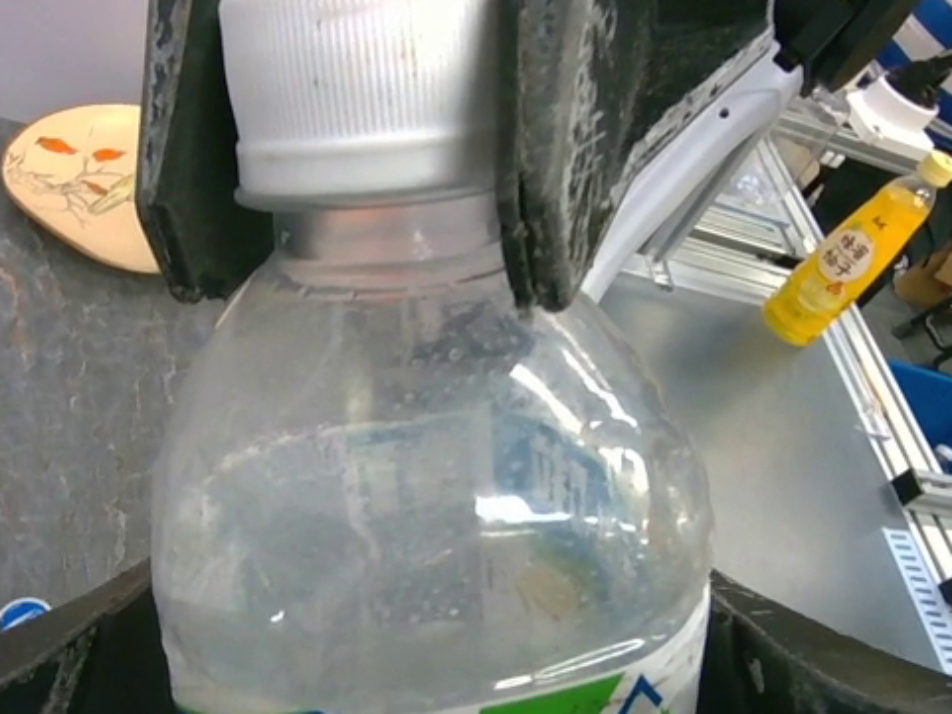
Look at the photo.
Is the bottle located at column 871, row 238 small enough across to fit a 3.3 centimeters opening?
No.
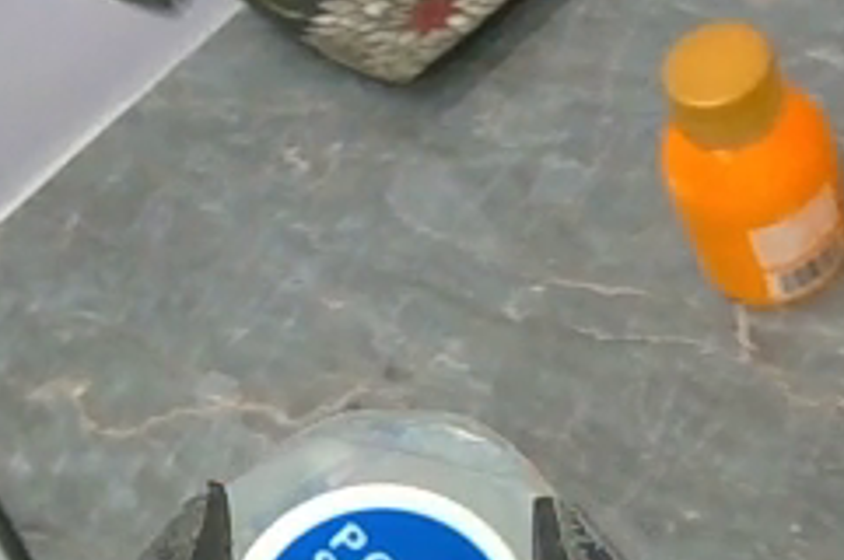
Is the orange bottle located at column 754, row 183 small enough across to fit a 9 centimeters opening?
Yes.
